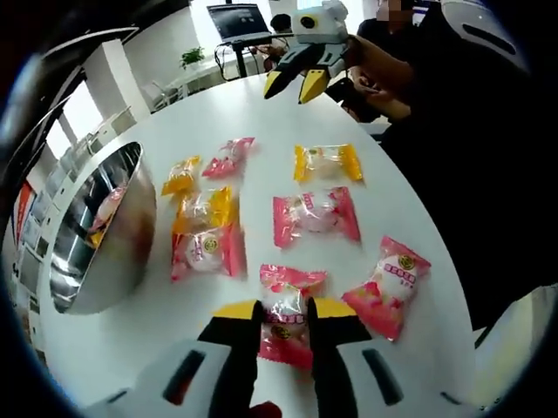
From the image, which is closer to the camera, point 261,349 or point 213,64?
point 261,349

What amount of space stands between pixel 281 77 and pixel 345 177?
0.171 m

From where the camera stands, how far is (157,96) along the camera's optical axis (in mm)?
1885

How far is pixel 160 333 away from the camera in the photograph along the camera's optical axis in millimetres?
111

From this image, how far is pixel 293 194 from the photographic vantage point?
18.2 centimetres

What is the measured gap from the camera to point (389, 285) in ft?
0.338

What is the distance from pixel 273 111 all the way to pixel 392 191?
0.252 metres

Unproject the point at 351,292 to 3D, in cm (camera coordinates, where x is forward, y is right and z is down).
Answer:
(11.4, 4.6, 5.6)

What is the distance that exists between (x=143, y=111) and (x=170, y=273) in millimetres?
4506

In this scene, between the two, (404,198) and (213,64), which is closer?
(404,198)

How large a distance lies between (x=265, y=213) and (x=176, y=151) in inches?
9.24

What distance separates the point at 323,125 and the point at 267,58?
2.705m

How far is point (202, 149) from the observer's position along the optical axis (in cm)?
26.3

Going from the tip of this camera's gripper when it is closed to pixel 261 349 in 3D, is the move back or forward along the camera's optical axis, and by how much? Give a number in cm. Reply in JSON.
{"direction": "back", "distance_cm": 2.8}

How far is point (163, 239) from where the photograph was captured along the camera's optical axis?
172 mm

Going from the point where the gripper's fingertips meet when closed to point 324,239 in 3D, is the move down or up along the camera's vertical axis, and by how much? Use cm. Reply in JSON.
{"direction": "up", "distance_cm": 2.8}

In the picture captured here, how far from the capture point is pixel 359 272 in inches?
5.08

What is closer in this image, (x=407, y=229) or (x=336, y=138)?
(x=407, y=229)

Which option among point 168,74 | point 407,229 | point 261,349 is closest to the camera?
point 261,349

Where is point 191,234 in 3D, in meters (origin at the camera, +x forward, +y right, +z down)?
(0.149, -0.084, 0.020)

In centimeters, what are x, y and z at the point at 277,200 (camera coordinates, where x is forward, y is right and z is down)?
(17.3, -0.7, -1.1)

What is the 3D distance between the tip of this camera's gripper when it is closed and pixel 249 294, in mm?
29

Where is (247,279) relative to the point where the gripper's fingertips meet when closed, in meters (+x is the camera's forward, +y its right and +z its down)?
(0.015, -0.028, 0.003)

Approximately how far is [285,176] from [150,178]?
141 mm

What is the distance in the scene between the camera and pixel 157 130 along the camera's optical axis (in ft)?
1.287

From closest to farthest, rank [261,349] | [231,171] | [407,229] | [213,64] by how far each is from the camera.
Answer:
[261,349]
[407,229]
[231,171]
[213,64]

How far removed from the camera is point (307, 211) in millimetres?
146
